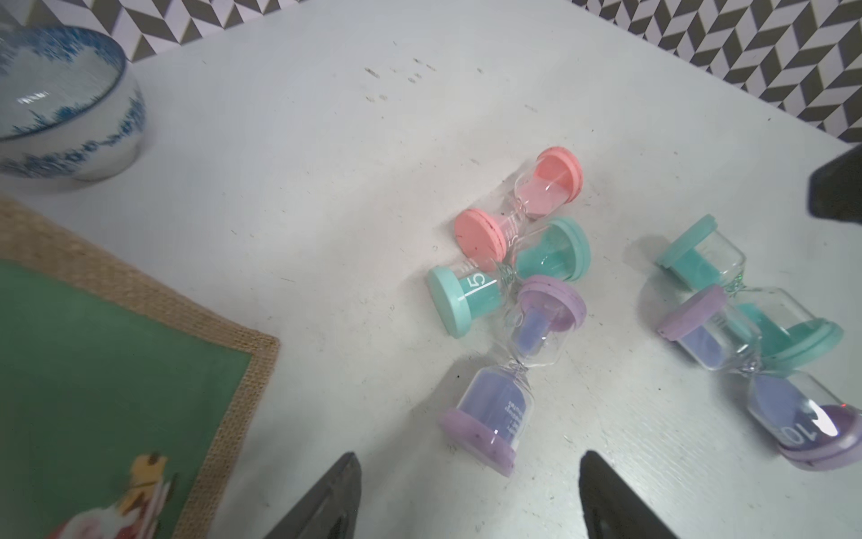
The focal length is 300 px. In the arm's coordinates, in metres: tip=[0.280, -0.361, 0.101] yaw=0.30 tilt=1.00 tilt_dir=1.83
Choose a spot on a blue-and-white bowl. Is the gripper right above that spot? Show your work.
Blue-and-white bowl: at (97, 122)
Spot straight below the gripper: (440, 461)
Error right in the image ~ -0.258 m
Error up in the image ~ 0.202 m
Image right, in the arm's axes = (cos(yaw), sin(yaw)) = (cos(0.30), sin(0.30)) = (0.955, 0.296)
Image up, in the arm's axes = (-sin(yaw), cos(yaw)) = (-0.296, 0.955)
Move = error right * image right + error up * image up = -0.258 * (0.955, 0.296) + 0.202 * (-0.296, 0.955) = (-0.306, 0.117) m
Target = tip + move = (0.280, -0.361) + (-0.306, 0.117) = (-0.026, -0.244) m
Length of the move = sqrt((-0.306)**2 + 0.117**2) = 0.328 m
Lined up (within 0.02 m)? 0.328 >= 0.02, so no
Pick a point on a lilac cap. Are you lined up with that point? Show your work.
Lilac cap: at (705, 304)
Spot straight below the gripper: (440, 461)
Error right in the image ~ 0.161 m
Error up in the image ~ 0.079 m
Image right, in the arm's axes = (cos(yaw), sin(yaw)) = (cos(0.30), sin(0.30)) = (0.955, 0.296)
Image up, in the arm's axes = (-sin(yaw), cos(yaw)) = (-0.296, 0.955)
Move = error right * image right + error up * image up = 0.161 * (0.955, 0.296) + 0.079 * (-0.296, 0.955) = (0.130, 0.123) m
Target = tip + move = (0.280, -0.361) + (0.130, 0.123) = (0.410, -0.238) m
Length of the move = sqrt(0.130**2 + 0.123**2) = 0.179 m
Lined up (within 0.02 m)? 0.179 >= 0.02, so no
